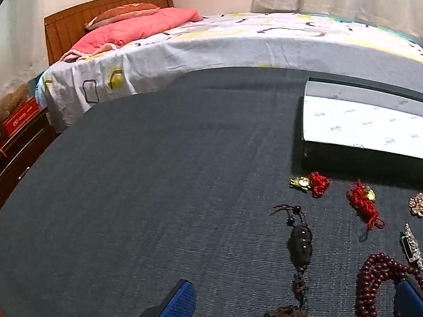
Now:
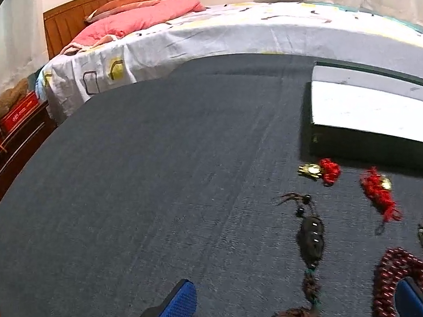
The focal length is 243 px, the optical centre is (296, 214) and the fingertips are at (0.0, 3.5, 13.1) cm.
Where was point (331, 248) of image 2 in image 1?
[318, 253]
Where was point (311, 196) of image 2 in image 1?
[301, 206]
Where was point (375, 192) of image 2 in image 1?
[360, 203]
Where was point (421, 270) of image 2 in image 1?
[401, 273]
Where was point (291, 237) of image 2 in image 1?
[282, 244]
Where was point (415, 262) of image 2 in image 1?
[396, 266]
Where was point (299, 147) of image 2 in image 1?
[291, 161]
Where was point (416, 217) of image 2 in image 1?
[398, 225]
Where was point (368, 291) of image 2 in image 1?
[352, 292]
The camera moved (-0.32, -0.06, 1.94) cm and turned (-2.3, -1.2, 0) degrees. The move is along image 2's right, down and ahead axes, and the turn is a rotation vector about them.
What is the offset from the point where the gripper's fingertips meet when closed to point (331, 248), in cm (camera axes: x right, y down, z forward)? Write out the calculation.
In image 1: (318, 253)
Lens distortion: small
Corrected for the turn = (318, 253) rotated by (2.3, 1.2, 0) degrees = (323, 243)
Disparity in x = 323 - 331 = -8 px, too small to triangulate
Depth by eye ≈ 16.9 cm
Right of the camera = (x - centre x) · depth / focal length = (331 - 296) · 16.9 / 243 = 2.4 cm
Down from the camera = (y - centre y) · depth / focal length = (248 - 214) · 16.9 / 243 = 2.4 cm
Offset = (right, down, depth) - fingertips = (2.4, 2.4, 16.9) - (0.0, 3.5, 13.1) = (2.4, -1.1, 3.8) cm
Between the fingers? no
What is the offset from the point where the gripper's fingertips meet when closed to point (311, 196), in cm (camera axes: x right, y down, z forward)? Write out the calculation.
In image 1: (301, 206)
Lens distortion: small
Corrected for the turn = (301, 206) rotated by (2.3, 1.2, 0) degrees = (306, 196)
Disparity in x = 306 - 311 = -5 px, too small to triangulate
Depth by eye ≈ 19.8 cm
Right of the camera = (x - centre x) · depth / focal length = (311 - 296) · 19.8 / 243 = 1.2 cm
Down from the camera = (y - centre y) · depth / focal length = (196 - 214) · 19.8 / 243 = -1.5 cm
Offset = (right, down, depth) - fingertips = (1.2, -1.5, 19.8) - (0.0, 3.5, 13.1) = (1.2, -5.0, 6.7) cm
Between the fingers? no
